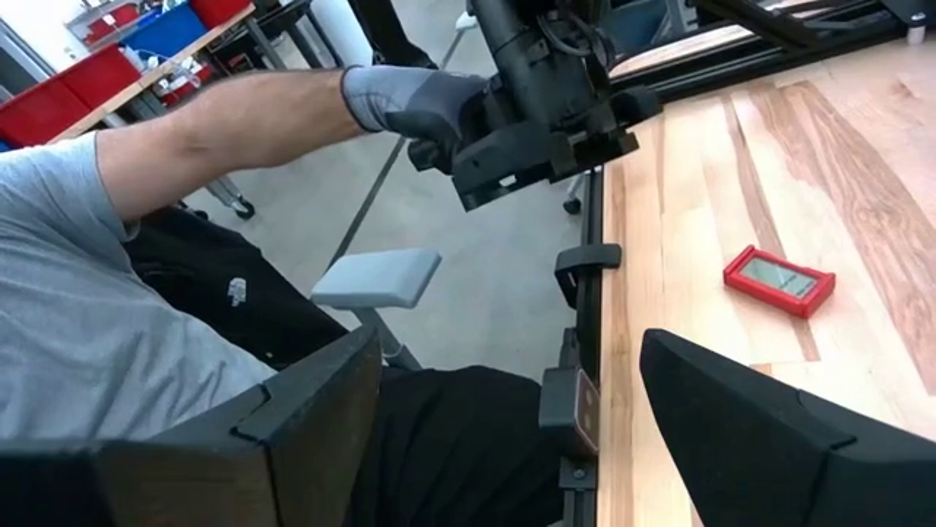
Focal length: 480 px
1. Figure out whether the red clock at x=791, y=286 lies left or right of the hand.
right
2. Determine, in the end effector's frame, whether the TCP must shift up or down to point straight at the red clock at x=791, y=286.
Down
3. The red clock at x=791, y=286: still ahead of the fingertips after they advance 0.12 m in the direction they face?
Yes
